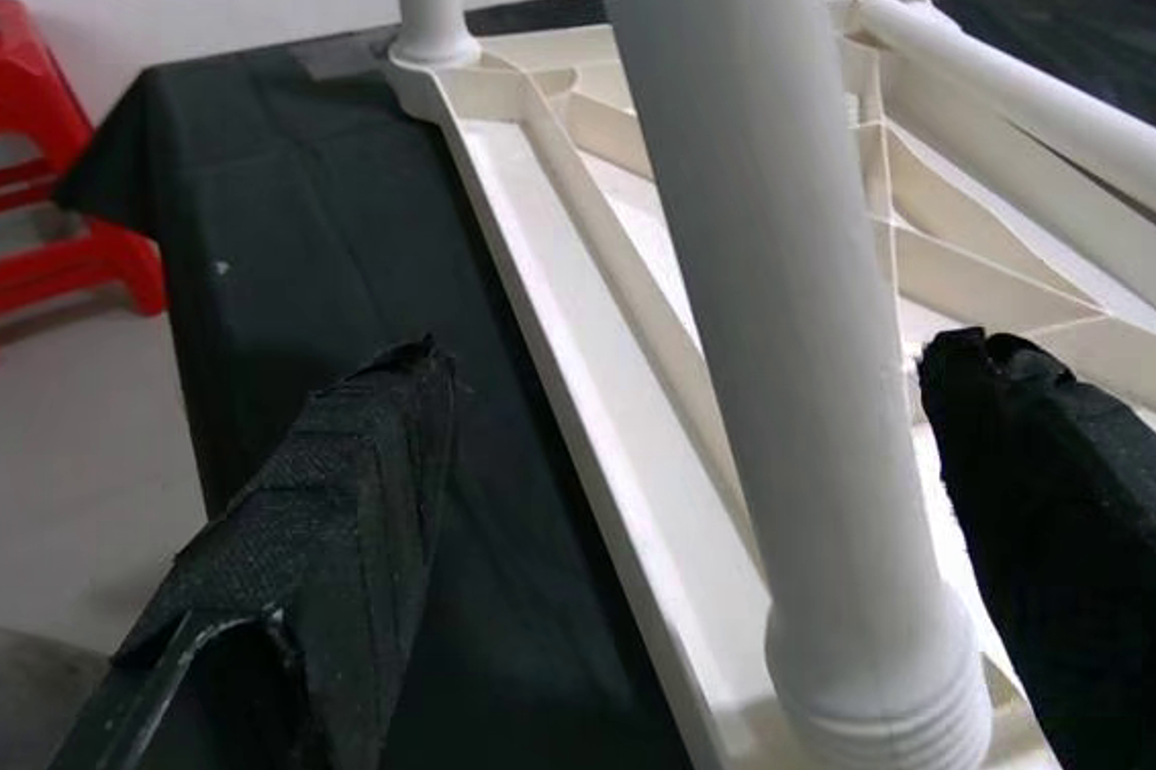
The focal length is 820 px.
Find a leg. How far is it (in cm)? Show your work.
Pixel: (762, 272)
Edges: (693, 309), (879, 262)
Size in the image = √((879 - 693)² + (309 - 262)²) = 192 px
Physical size ≈ 3.2 cm
Depth = focal length · physical size / size in the image = 820 · 3.2 / 192 = 13.7 cm
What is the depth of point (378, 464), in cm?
7.6
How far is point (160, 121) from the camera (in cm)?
47.7
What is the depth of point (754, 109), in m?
0.12
